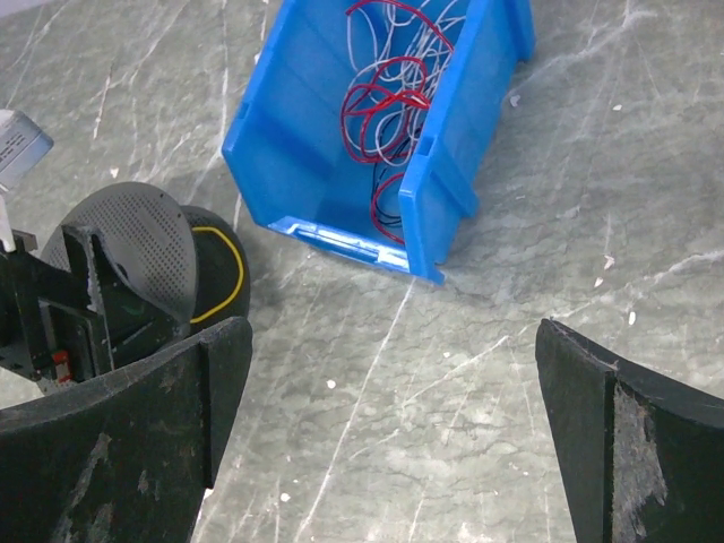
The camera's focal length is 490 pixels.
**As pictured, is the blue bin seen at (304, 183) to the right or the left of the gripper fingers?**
left

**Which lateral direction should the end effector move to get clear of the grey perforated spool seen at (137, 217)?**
right

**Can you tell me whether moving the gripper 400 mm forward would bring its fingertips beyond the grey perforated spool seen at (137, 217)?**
Yes

